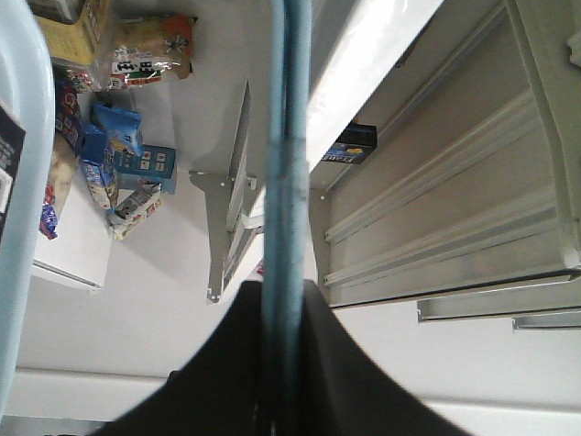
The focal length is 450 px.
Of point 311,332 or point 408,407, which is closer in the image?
point 408,407

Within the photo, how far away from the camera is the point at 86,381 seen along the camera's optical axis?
1232 millimetres

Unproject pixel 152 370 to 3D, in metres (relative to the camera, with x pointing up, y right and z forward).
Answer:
(-0.422, -0.383, 1.265)

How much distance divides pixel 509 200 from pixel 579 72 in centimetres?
14.7

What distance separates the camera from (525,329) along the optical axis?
1317 mm

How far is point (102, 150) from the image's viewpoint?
807mm

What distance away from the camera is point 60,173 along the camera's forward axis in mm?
618

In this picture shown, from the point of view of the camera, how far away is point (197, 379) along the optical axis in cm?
7.3

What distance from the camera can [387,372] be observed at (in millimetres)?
1363

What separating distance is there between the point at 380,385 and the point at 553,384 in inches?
64.18

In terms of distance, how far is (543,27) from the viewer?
0.450 metres

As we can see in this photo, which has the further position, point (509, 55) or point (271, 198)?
point (509, 55)

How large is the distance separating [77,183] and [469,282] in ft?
2.200

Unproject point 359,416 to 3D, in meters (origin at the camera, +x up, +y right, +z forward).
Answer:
(-0.028, 0.010, 0.065)

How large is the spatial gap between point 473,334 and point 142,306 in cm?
98.6

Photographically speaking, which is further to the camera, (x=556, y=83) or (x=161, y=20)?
(x=161, y=20)

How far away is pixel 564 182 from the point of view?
415 millimetres
